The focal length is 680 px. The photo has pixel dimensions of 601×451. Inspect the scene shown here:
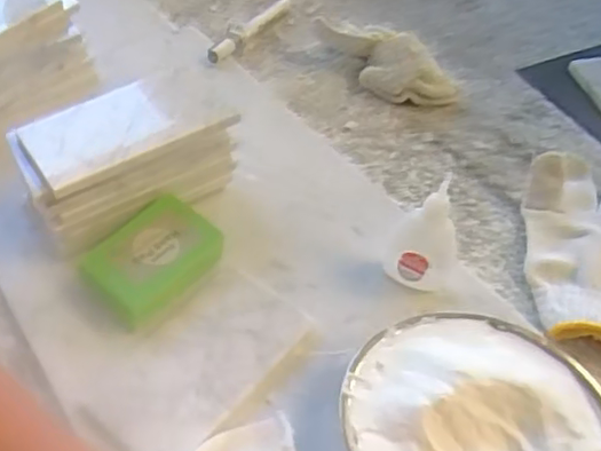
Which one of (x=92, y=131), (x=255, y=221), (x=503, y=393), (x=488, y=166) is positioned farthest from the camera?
(x=488, y=166)

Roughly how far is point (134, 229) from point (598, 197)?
0.361 m

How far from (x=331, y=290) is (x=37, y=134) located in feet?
0.784

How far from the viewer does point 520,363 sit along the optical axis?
0.433 meters

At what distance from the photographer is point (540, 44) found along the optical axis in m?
0.731

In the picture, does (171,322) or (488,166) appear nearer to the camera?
(171,322)

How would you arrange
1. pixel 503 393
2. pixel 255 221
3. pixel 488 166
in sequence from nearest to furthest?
pixel 503 393 < pixel 255 221 < pixel 488 166

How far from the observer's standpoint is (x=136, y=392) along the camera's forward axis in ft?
1.379

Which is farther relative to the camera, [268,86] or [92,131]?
[268,86]

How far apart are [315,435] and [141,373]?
116 millimetres

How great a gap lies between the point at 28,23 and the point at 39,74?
5.5 centimetres

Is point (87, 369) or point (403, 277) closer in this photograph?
point (87, 369)

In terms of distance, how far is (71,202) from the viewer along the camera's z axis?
45.3 centimetres

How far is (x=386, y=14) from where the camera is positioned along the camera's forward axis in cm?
75.5

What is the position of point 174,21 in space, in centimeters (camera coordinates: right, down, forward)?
(-13.2, -20.7, 69.0)

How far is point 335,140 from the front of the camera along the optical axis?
24.23 inches

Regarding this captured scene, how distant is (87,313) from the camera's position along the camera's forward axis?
45.5cm

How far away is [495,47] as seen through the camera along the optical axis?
72.7cm

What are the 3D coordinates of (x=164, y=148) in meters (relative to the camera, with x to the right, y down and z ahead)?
(-0.098, -0.054, 0.475)

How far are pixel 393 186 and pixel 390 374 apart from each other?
0.210 meters

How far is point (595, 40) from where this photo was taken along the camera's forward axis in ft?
2.431

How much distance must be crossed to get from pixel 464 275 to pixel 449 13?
1.124ft

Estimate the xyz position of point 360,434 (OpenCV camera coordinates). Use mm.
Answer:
(30, 118, 393)
